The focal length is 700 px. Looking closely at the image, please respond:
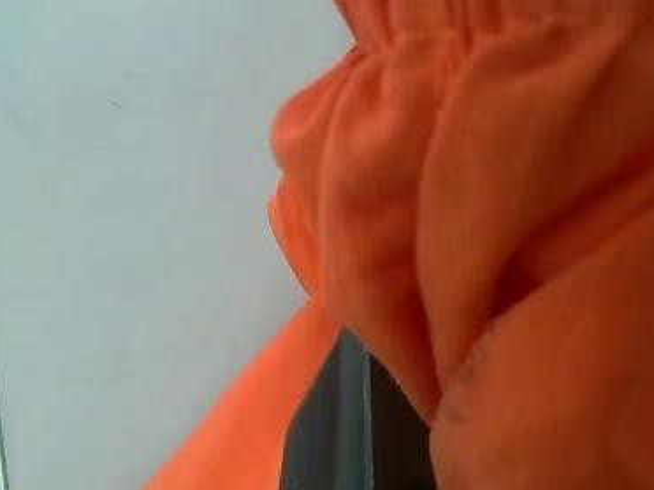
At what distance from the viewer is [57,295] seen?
25.1cm

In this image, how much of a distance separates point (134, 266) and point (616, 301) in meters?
0.21

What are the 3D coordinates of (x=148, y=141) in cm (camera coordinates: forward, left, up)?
(27.1, 6.8, 4.0)

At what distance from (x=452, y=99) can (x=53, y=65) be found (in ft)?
0.90

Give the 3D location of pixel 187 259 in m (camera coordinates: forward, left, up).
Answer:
(0.245, 0.048, -0.005)

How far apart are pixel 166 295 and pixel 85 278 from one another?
0.03 m

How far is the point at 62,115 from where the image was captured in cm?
28.6

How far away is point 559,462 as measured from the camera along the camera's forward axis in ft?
0.22

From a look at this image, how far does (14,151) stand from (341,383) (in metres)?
0.25

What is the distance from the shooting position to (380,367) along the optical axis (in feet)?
0.23

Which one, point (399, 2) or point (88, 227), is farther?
point (88, 227)

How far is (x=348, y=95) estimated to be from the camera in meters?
0.07

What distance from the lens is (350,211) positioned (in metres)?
0.07

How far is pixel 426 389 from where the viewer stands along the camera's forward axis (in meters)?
0.07

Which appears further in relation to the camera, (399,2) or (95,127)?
(95,127)

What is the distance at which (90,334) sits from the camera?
242 mm

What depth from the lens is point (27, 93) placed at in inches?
11.59

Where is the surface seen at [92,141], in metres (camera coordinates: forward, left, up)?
(0.277, 0.092, 0.041)

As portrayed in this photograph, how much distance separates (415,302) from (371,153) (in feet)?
0.05

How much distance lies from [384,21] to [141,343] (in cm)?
18.9
